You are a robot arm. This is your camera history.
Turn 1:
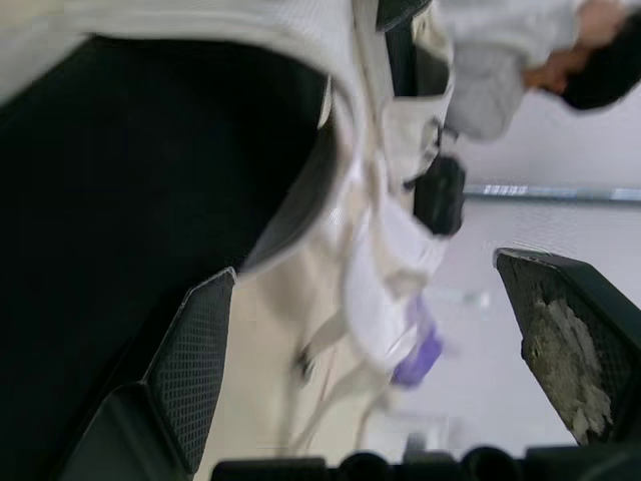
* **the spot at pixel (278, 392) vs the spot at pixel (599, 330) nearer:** the spot at pixel (599, 330)
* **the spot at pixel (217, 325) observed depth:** 8.8 cm
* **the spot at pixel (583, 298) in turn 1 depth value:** 6.8 cm
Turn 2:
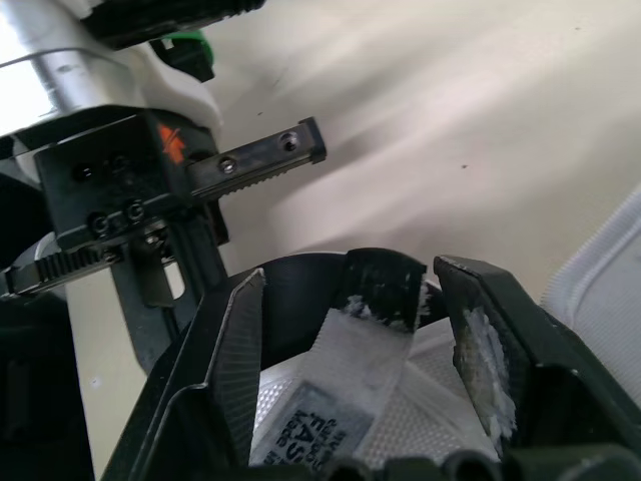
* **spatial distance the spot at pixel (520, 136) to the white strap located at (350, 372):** 11.0 cm
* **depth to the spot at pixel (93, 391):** 16.7 cm
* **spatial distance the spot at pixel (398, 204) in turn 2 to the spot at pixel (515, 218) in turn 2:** 4.2 cm
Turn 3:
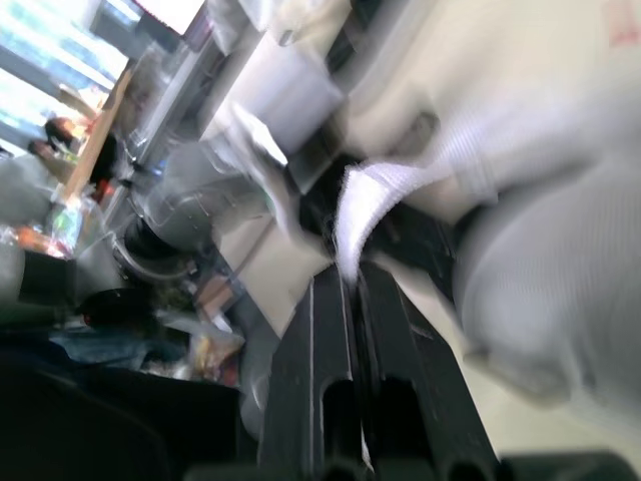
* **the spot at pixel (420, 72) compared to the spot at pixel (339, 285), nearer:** the spot at pixel (339, 285)
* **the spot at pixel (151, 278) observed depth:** 31.2 cm
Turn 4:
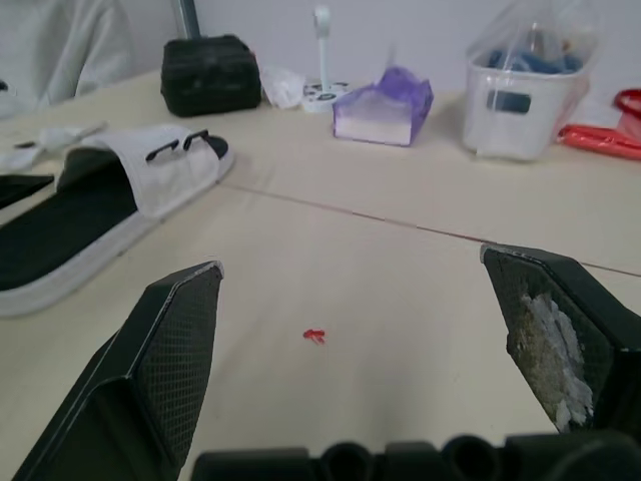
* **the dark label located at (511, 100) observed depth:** 37.4 cm
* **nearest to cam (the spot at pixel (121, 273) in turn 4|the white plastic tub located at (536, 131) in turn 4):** the spot at pixel (121, 273) in turn 4
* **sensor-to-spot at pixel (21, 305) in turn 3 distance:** 27.7 cm
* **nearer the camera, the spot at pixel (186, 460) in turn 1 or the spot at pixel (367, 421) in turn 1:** the spot at pixel (186, 460) in turn 1
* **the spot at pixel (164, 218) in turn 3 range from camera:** 26.9 cm
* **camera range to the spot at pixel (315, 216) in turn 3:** 17.3 cm
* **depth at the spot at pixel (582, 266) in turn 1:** 7.6 cm
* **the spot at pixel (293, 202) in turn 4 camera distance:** 34.6 cm
